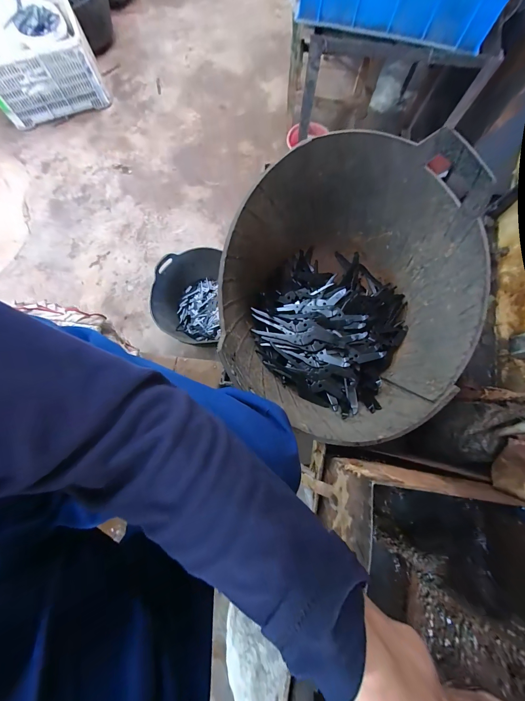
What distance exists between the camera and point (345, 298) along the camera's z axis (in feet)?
1.67

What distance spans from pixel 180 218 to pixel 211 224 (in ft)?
0.54

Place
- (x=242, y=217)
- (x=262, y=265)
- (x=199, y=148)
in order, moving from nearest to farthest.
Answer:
(x=242, y=217) → (x=262, y=265) → (x=199, y=148)

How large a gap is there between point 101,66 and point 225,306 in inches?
95.50

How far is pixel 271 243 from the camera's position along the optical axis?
1.567ft

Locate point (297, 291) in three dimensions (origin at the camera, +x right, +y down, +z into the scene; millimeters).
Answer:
(70, -117, 520)

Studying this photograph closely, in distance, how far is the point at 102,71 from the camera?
1690 mm

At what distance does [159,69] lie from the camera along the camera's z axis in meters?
1.62

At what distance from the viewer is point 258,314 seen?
1.615 ft

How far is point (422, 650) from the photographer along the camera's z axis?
0.496 feet

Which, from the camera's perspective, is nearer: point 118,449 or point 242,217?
point 118,449

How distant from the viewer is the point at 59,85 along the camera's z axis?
57.60 inches

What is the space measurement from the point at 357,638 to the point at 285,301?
0.45 metres

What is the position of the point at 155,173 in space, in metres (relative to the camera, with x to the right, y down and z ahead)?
(-0.594, -0.979, 1.446)

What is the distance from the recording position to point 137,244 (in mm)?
1358

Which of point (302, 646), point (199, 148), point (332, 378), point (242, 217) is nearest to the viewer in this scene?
point (302, 646)

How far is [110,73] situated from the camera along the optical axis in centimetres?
167.8

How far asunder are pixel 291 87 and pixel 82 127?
4.156 ft

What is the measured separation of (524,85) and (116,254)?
68.91 inches

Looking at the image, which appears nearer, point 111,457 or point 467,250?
point 111,457

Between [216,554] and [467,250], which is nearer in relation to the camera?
[216,554]

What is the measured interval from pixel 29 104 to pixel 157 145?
72.1 centimetres

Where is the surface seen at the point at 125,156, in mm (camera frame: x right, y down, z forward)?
(-785, -1115, 1503)
